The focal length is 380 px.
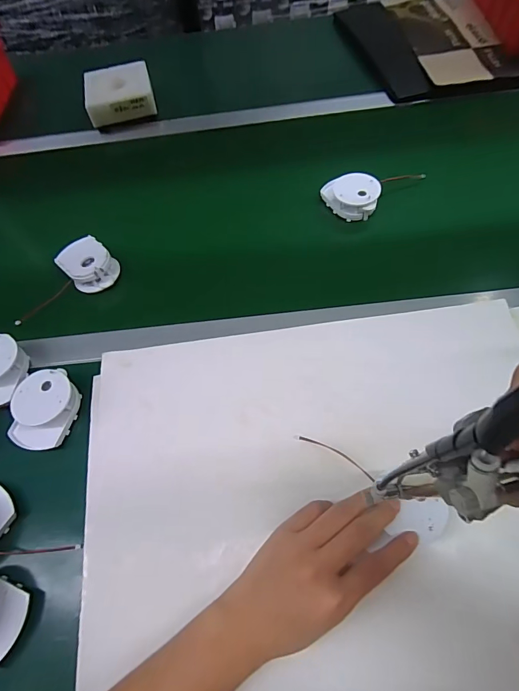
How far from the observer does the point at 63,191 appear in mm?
842

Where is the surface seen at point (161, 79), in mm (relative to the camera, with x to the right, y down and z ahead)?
(-465, -1263, 1826)

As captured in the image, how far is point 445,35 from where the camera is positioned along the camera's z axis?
72.6cm

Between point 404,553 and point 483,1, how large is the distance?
978 mm

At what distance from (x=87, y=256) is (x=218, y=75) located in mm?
1799

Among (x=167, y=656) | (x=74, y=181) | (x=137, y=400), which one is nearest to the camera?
(x=167, y=656)

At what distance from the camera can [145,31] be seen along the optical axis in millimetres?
1679

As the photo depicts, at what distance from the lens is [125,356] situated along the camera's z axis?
0.457 metres

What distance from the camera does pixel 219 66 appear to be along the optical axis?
72.73 inches

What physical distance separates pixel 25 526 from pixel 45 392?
0.440 ft

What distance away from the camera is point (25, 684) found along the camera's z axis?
0.328 metres

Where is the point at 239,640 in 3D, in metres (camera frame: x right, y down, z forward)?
(-0.015, 0.222, 0.288)

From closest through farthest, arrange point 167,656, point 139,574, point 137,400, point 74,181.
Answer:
point 167,656
point 139,574
point 137,400
point 74,181

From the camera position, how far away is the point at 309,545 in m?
0.299

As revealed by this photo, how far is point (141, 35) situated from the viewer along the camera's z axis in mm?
1692

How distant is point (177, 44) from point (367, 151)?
1.544 meters

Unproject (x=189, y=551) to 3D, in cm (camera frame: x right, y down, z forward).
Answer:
(-6.7, 19.7, 36.7)

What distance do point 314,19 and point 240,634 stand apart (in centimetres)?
224.8

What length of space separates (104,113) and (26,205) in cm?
29.9

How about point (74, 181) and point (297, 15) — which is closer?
point (74, 181)

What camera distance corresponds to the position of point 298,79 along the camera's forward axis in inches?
75.61

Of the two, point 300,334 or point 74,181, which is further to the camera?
point 74,181

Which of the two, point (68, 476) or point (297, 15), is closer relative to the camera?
point (68, 476)
